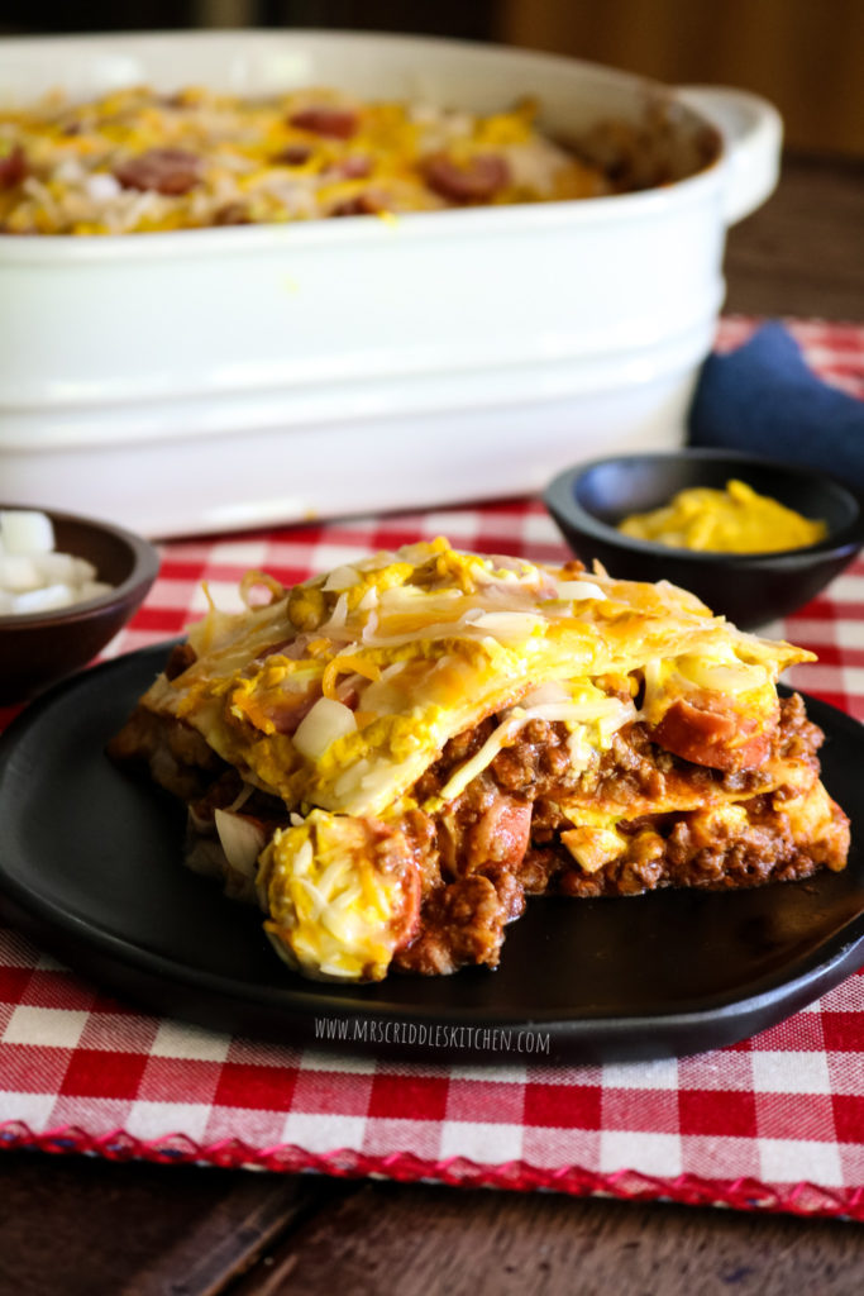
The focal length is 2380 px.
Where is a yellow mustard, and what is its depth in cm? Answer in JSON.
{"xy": [724, 522], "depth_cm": 57.4}
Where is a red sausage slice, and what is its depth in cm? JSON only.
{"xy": [711, 738], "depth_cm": 42.1}
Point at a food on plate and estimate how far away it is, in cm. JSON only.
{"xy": [473, 756], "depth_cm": 41.1}
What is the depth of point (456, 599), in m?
0.428
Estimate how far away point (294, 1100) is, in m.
0.388
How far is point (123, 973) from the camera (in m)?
0.398
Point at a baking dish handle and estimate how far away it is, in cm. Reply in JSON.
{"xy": [741, 143], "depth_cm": 66.3}
